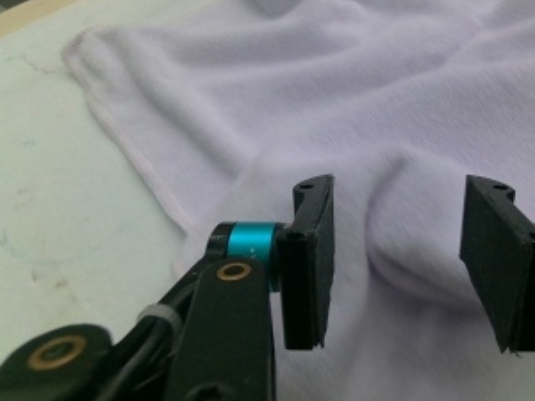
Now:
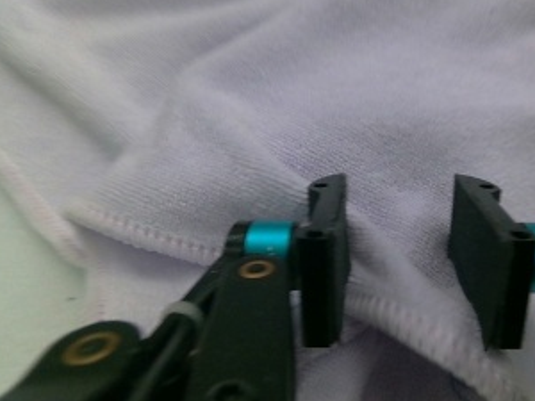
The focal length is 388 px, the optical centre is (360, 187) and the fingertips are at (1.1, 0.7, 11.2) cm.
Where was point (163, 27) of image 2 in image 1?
[256, 76]
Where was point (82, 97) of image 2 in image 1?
[201, 124]
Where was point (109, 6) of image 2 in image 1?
[220, 60]
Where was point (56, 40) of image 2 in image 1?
[183, 83]
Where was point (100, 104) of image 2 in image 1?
[213, 130]
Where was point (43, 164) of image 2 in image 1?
[172, 170]
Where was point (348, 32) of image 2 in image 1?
[390, 83]
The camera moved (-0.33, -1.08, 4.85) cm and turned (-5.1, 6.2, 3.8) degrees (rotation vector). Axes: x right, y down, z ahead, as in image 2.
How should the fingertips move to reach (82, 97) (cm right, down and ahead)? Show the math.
Match in image 1: (201, 124)
Lens distortion: small
With the camera's turn undone = (201, 124) rotated by (5.1, -6.2, -3.8) degrees = (141, 97)
Parallax in x = 141 − 82 = 59 px
Pixels from centre = 141 − 360 = -219 px
Depth = (focal length × move right − pixels from centre × move ahead) ÷ parallax = (388 × (-0.33) − (-219) × 4.85) ÷ 59 = (-128.04 − (-1062.15)) ÷ 59 = 934.11 ÷ 59 = 15.8 cm
Right of the camera ≈ -11.4 cm
Down from the camera ≈ -3.8 cm
From the fingertips = (right, down, depth) − fingertips = (-11.4, -3.8, 15.8) − (1.1, 0.7, 11.2) = (-12.5, -4.5, 4.6) cm
Is that point where the fingertips would close? no
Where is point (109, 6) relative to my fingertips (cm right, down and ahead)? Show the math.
Match in image 1: (220, 60)
Lens distortion: small
With the camera's turn undone = (220, 60) rotated by (5.1, -6.2, -3.8) degrees = (154, 25)
Parallax in x = 154 − 109 = 45 px
Pixels from centre = 154 − 360 = -206 px
Depth = (focal length × move right − pixels from centre × move ahead) ÷ parallax = (388 × (-0.33) − (-206) × 4.85) ÷ 45 = (-128.04 − (-999.1)) ÷ 45 = 871.06 ÷ 45 = 19.4 cm
Right of the camera ≈ -12.7 cm
Down from the camera ≈ -9.2 cm
From the fingertips = (right, down, depth) − fingertips = (-12.7, -9.2, 19.4) − (1.1, 0.7, 11.2) = (-13.8, -9.9, 8.2) cm
Is that point where the fingertips would close? no
